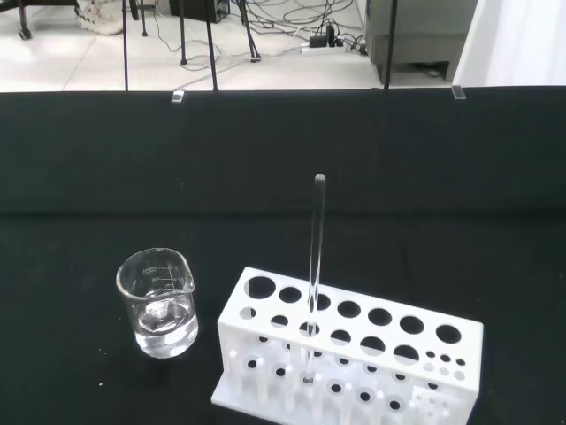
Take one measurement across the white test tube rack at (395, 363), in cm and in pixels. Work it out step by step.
True size ~ 22.7 cm
Edge pixels: (219, 335), (477, 395)
Size in the image = sqrt((477 - 219)**2 + (395 - 335)**2) = 265 px
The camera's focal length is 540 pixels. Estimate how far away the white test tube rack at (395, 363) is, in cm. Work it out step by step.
Depth = focal length * true size / size in the image = 540 * 22.7 / 265 = 46.3 cm
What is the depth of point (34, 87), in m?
2.47
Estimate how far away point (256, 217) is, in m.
0.72
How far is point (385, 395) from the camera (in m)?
0.51
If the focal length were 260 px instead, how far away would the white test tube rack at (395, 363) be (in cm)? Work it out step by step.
Depth = focal length * true size / size in the image = 260 * 22.7 / 265 = 22.3 cm
